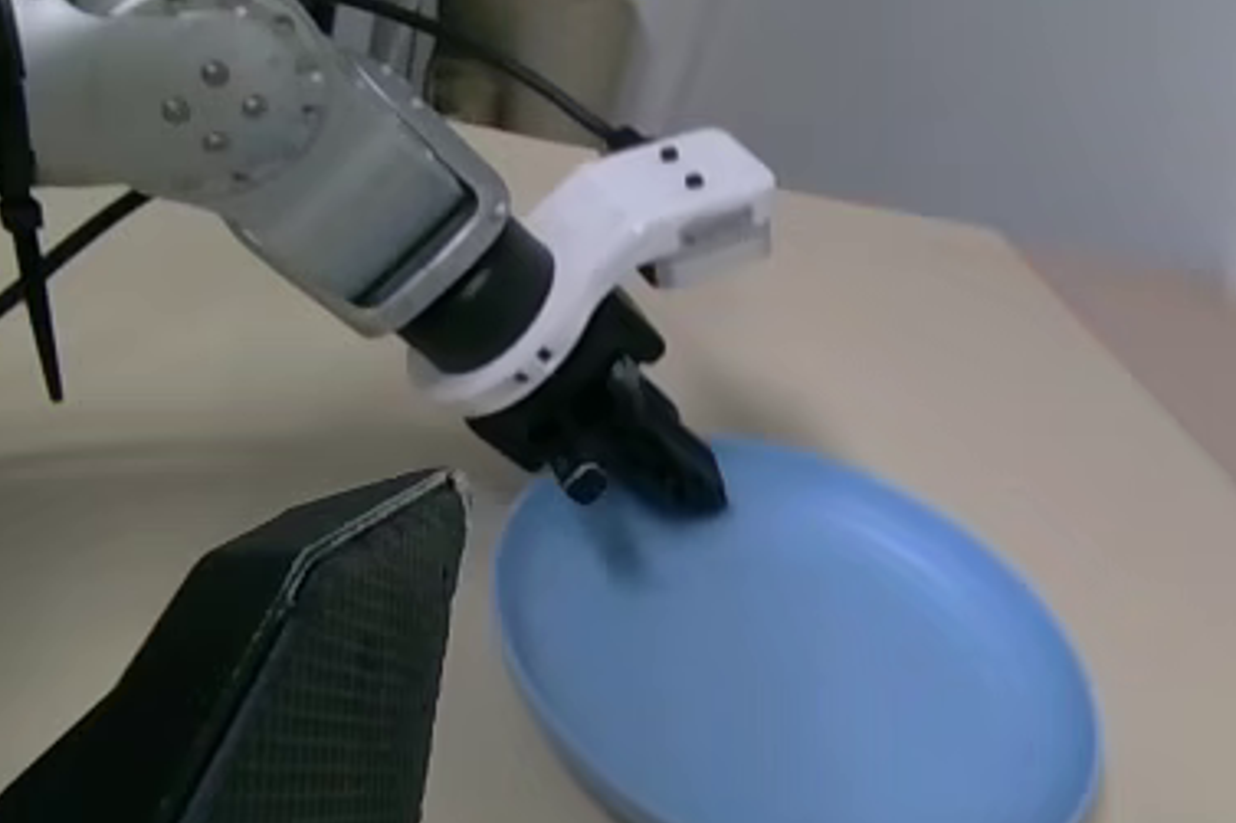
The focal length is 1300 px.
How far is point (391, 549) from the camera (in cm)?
8.8
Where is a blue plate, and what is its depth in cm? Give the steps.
Location: (719, 647)
Edges: (505, 530), (1080, 818)
Apparent size = sqrt((1080 - 505)^2 + (818 - 530)^2) = 643 px
Physical size ≈ 18.6 cm
Distance from the camera = focal length * physical size / apparent size = 1300 * 18.6 / 643 = 37.6 cm
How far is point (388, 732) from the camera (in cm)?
8.3
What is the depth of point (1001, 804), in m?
0.375
